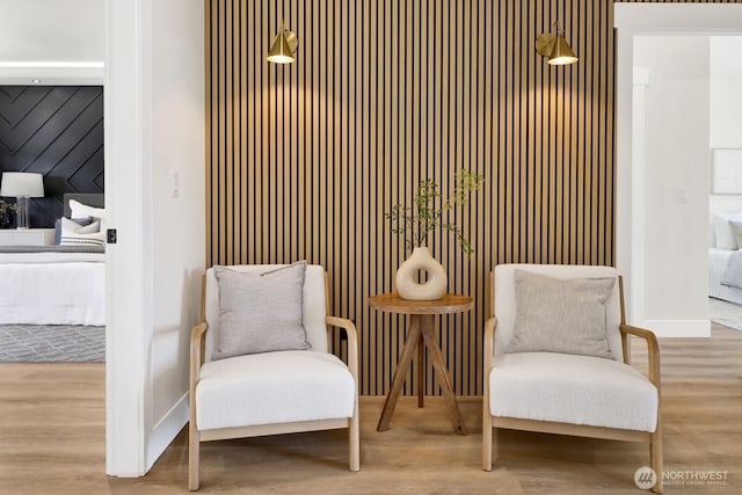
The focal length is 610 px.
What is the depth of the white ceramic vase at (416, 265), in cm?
304.1
